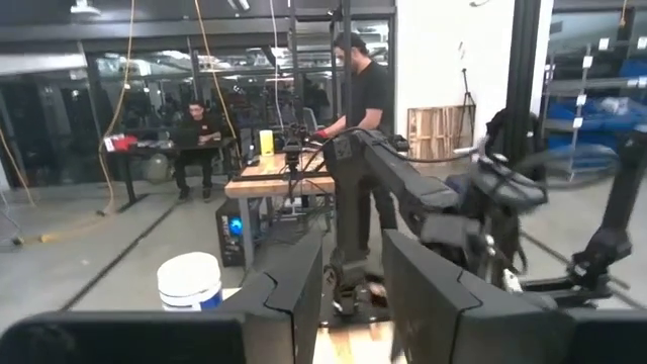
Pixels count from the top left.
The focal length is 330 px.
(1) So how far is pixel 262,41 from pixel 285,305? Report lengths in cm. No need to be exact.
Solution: Straight line: 503 cm.
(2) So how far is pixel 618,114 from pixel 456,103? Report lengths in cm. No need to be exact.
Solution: Straight line: 203 cm.
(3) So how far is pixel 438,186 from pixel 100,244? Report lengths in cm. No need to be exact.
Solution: Straight line: 384 cm.
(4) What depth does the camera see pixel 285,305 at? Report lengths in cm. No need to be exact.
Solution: About 6 cm.
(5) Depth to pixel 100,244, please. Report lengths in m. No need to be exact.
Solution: The depth is 3.33 m.
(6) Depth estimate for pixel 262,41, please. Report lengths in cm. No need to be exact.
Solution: I'd estimate 458 cm.
